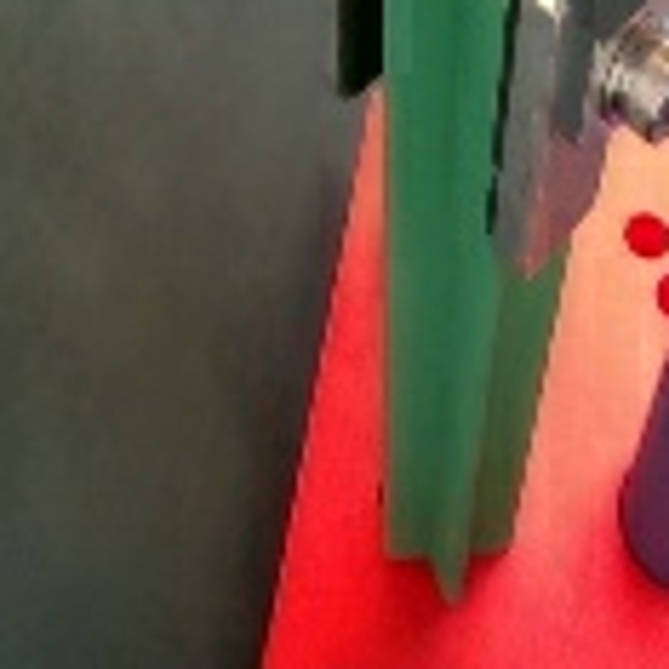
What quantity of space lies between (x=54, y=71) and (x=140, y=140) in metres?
0.030

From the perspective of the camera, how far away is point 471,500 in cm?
21.7

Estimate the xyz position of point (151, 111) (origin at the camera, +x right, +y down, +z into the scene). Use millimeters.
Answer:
(-58, -53, 287)

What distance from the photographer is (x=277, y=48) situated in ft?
1.081

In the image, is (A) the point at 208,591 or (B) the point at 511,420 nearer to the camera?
(B) the point at 511,420

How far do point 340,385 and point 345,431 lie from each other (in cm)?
1.2

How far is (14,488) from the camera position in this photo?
23.8 centimetres

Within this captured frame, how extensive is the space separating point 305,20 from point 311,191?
5.3 cm

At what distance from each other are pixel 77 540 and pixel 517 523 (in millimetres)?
120

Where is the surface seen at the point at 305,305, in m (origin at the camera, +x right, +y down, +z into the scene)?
(-0.010, -0.008, 0.319)

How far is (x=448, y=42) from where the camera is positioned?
0.472 feet

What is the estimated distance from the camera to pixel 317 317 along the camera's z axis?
321 millimetres

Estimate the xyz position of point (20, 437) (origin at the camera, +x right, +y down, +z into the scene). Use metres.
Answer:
(-0.082, 0.020, 0.242)

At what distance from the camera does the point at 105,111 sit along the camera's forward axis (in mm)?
276

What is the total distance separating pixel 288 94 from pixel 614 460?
0.155m

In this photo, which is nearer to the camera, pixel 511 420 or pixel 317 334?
pixel 511 420

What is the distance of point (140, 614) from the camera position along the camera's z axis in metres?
0.257

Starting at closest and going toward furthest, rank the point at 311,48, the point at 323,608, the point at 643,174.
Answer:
1. the point at 323,608
2. the point at 643,174
3. the point at 311,48

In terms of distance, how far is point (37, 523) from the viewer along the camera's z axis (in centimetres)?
24.1

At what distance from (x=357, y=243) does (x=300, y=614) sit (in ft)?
0.310

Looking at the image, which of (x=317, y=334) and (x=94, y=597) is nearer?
(x=94, y=597)

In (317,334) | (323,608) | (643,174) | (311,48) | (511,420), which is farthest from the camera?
(311,48)

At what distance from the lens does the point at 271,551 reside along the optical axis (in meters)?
0.291
